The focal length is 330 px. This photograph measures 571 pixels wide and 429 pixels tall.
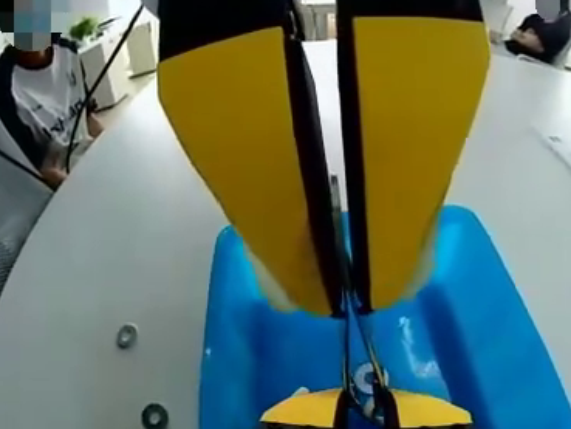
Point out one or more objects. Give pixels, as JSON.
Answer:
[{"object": "tweezers", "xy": [375, 358]}]

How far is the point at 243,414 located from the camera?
116 millimetres

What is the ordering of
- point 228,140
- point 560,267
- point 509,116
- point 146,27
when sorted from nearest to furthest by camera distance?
point 228,140 < point 560,267 < point 509,116 < point 146,27

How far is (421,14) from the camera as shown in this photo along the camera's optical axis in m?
0.038

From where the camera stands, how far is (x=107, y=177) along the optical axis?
0.314 meters

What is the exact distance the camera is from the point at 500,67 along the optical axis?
547 millimetres

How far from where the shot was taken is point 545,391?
7.4cm

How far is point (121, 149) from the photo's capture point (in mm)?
360

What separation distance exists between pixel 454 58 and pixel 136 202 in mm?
278

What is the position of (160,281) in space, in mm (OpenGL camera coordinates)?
(-83, -40, -199)

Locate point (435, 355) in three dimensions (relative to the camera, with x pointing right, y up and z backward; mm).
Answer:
(70, -69, -136)

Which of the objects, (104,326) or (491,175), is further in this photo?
(491,175)

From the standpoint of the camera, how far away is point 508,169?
0.252 m

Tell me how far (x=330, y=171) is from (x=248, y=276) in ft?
0.455

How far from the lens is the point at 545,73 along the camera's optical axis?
560mm

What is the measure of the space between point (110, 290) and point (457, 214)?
21.8 centimetres

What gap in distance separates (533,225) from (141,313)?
0.280 m

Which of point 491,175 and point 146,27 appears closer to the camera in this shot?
point 491,175
